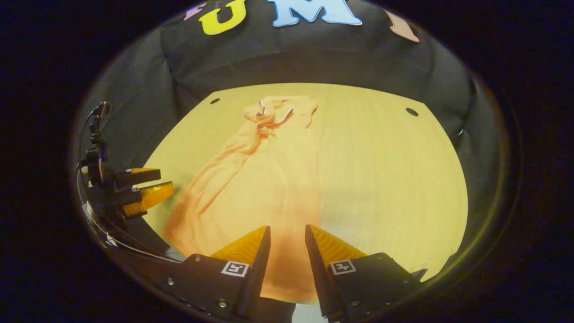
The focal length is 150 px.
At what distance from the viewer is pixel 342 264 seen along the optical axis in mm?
63

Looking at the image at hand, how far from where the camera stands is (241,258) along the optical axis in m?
0.081
